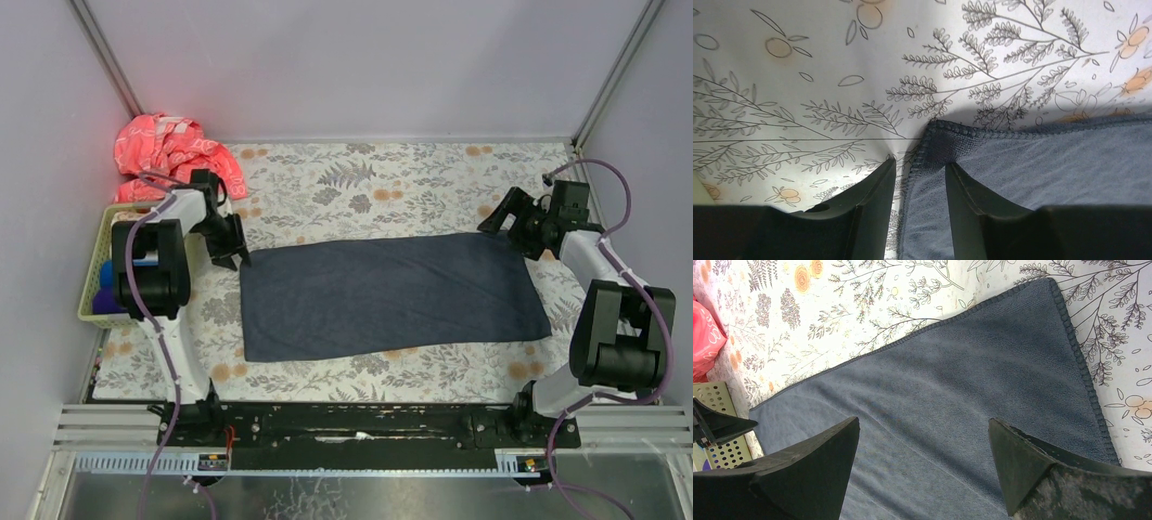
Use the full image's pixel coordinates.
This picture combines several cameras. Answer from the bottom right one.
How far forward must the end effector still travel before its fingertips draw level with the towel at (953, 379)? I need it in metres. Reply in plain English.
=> That'd be 0.079 metres.
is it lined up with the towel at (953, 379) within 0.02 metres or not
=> No
